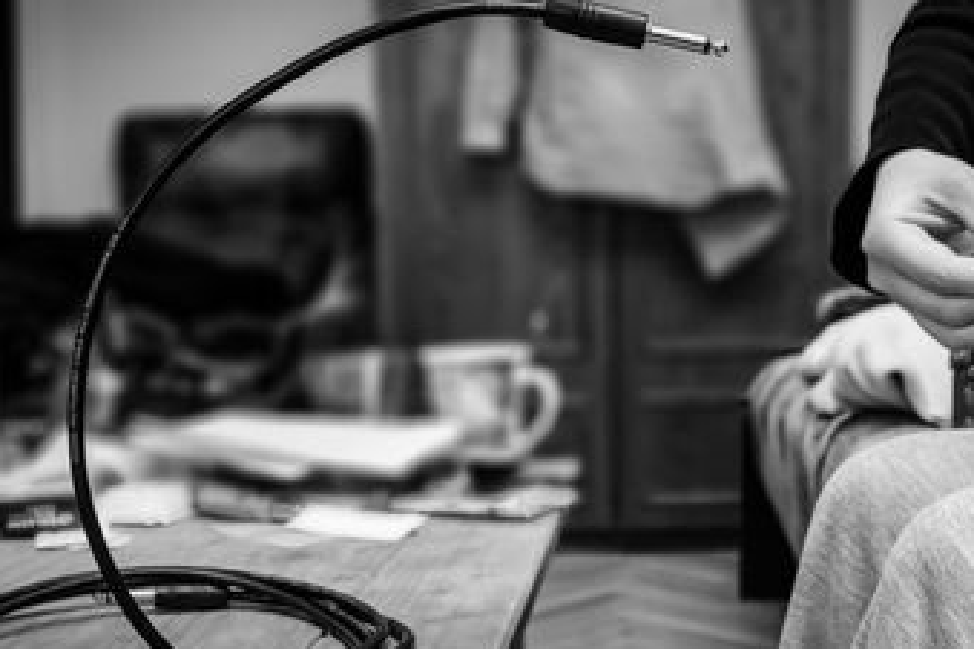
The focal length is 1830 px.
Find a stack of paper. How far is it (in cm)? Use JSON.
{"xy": [308, 446], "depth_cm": 131.5}
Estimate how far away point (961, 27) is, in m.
1.003
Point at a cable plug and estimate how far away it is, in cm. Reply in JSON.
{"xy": [622, 27], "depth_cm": 67.3}
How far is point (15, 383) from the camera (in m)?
1.724
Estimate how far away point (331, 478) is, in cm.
126.7
